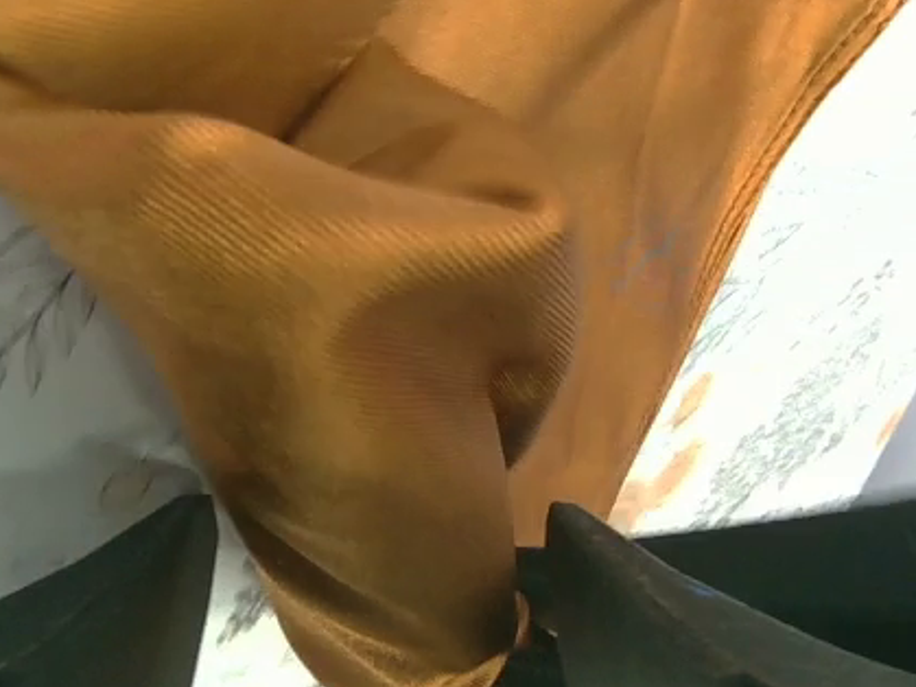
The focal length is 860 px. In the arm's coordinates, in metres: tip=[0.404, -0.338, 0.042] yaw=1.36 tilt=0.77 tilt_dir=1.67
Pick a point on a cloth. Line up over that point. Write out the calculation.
Cloth: at (379, 149)
Spot straight below the gripper: (297, 457)
Offset right in the image ≈ 0.008 m
Offset up in the image ≈ 0.061 m
Image right, in the arm's axes = (cos(yaw), sin(yaw)) = (cos(1.36), sin(1.36)) = (0.209, 0.978)
Image up, in the arm's axes = (-sin(yaw), cos(yaw)) = (-0.978, 0.209)
Move = offset right * image right + offset up * image up = 0.008 * (0.209, 0.978) + 0.061 * (-0.978, 0.209) = (-0.058, 0.021) m
Target = tip + move = (0.404, -0.338) + (-0.058, 0.021) = (0.346, -0.317) m
Distance to move = sqrt((-0.058)^2 + 0.021^2) = 0.062 m
Lined up to begin with (within 0.02 m)? 0.062 >= 0.02, so no
